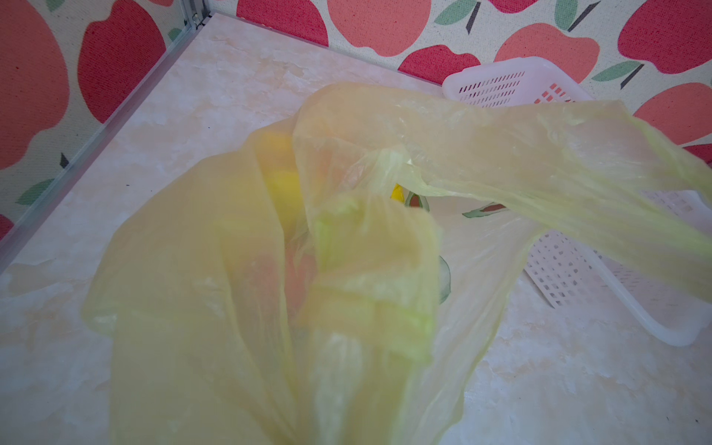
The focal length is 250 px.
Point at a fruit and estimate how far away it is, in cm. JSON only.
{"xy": [540, 40], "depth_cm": 46.0}
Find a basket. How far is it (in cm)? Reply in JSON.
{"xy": [582, 282], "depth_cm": 35.4}
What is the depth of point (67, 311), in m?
0.221
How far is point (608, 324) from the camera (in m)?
0.335
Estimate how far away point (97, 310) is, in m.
0.222
